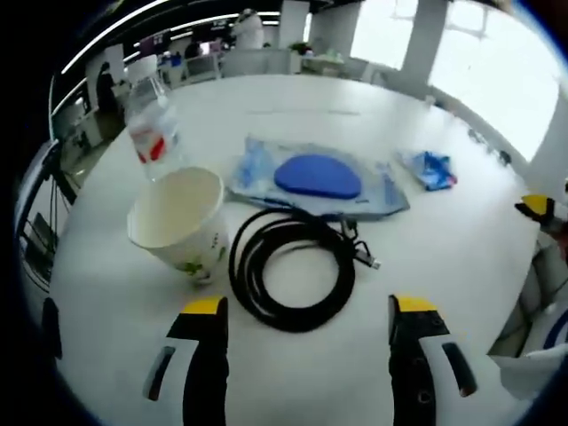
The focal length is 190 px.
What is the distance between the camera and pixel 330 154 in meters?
0.263

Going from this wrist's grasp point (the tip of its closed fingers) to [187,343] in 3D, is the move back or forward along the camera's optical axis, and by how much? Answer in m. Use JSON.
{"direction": "back", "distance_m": 0.067}

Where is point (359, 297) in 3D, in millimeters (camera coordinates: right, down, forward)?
(52, 72, 157)

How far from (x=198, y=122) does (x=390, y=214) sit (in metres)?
0.425

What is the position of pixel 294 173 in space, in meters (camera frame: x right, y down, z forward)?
(-0.011, -0.056, 0.229)

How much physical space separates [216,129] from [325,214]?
0.936ft

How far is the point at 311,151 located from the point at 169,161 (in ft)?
0.624

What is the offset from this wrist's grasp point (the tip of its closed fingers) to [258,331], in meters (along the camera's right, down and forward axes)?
(-0.033, 0.041, 0.006)

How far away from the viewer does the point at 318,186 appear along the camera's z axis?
0.221 meters

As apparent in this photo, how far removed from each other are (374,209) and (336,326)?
0.138 m

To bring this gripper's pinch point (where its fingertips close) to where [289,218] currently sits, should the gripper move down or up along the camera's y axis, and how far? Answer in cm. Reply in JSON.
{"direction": "up", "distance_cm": 5.0}

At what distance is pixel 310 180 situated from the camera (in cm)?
22.5

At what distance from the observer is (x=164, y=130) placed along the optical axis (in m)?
0.134

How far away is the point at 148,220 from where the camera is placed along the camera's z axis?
3.96 inches

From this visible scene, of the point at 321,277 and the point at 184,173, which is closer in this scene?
the point at 184,173

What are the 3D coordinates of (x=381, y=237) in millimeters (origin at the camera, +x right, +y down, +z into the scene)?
(88, 21, 201)

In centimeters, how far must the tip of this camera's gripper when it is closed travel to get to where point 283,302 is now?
3.4

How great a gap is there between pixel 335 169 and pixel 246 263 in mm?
164

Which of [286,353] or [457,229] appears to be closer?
[286,353]

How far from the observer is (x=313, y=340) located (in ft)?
0.428

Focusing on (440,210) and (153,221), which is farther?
(440,210)

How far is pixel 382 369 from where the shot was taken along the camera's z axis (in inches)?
4.48

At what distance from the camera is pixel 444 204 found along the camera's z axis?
25.7 cm

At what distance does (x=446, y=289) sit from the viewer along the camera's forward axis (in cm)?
16.4

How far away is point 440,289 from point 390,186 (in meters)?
0.147

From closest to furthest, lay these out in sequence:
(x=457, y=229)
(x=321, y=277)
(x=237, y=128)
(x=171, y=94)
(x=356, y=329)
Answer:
(x=356, y=329)
(x=321, y=277)
(x=457, y=229)
(x=237, y=128)
(x=171, y=94)

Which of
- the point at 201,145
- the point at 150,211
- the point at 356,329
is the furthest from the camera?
the point at 201,145
